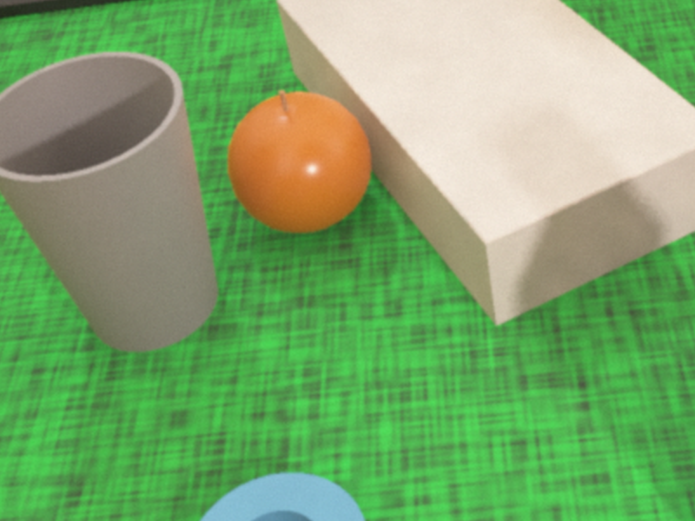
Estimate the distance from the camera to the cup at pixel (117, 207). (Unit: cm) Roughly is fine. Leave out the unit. 45
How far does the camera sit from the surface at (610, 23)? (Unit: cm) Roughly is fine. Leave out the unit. 64
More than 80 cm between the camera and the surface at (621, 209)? no
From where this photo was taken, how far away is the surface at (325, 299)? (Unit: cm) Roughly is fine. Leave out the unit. 52
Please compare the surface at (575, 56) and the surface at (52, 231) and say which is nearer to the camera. surface at (52, 231)
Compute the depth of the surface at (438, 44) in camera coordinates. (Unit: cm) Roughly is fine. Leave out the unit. 57
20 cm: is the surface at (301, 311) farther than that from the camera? yes
